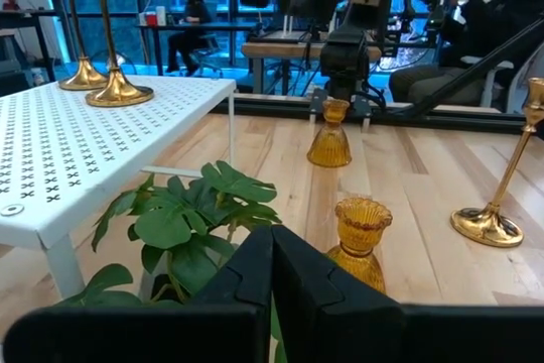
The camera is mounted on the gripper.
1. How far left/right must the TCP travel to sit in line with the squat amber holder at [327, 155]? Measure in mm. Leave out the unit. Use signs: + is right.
122
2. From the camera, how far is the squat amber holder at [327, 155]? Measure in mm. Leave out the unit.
508
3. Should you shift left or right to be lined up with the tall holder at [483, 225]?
right
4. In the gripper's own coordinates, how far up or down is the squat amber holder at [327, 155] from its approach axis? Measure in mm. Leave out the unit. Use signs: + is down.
75
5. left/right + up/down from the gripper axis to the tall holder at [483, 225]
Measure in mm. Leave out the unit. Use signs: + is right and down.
252, 106
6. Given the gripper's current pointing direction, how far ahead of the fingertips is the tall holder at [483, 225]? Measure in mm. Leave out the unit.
222
